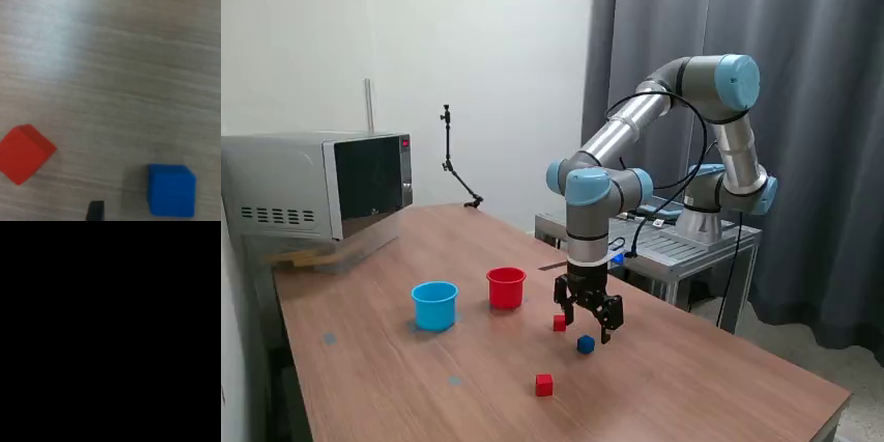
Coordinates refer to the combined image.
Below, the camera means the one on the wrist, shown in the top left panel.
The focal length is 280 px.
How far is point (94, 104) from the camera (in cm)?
19.0
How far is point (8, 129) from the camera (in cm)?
19.0
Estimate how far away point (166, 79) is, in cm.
19.0
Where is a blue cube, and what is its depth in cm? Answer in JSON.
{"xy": [171, 189], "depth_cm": 16.7}
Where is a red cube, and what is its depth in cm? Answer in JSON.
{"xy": [21, 154], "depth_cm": 16.6}
